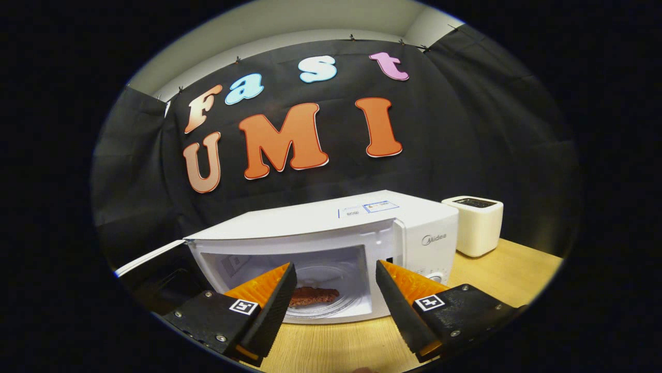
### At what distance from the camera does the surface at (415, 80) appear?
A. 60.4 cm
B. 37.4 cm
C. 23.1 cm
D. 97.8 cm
A. 60.4 cm

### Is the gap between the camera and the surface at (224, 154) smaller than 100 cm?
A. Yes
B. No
A. Yes

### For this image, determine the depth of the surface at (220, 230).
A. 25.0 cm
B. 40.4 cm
A. 25.0 cm

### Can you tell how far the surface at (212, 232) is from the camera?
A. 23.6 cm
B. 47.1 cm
A. 23.6 cm

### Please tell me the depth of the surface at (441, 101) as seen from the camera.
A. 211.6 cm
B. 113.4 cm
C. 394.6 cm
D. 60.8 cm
D. 60.8 cm

